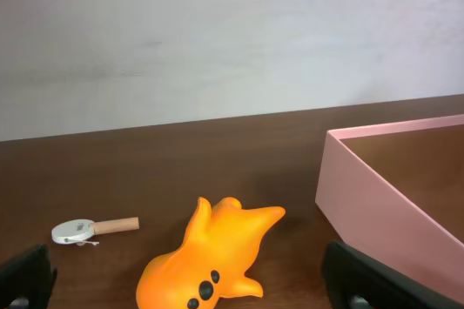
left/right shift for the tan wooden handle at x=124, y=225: left by 7.9 cm
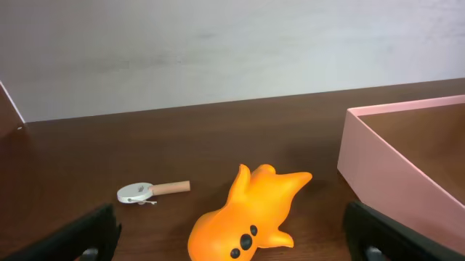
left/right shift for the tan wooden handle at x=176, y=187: left by 8.1 cm
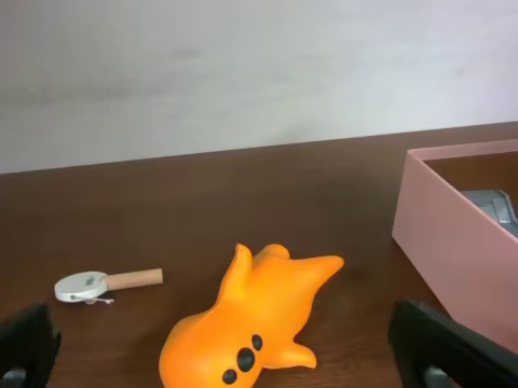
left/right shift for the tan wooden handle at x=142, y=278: left by 8.1 cm
